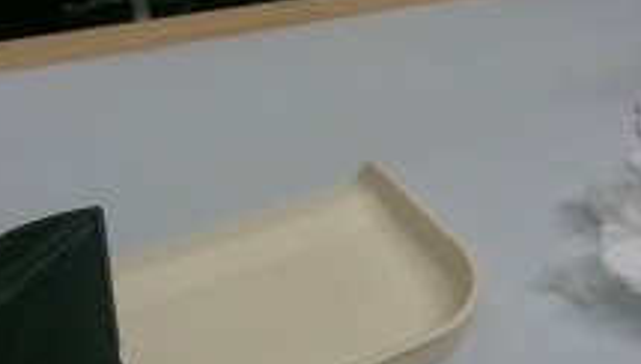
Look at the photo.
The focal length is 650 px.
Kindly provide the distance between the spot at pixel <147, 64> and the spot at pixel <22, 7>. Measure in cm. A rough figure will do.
145 centimeters
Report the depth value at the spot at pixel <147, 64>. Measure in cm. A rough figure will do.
39 centimeters
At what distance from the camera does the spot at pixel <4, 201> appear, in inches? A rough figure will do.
11 inches
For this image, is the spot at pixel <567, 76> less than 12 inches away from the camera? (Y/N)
N
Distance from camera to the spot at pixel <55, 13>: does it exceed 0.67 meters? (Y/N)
Y
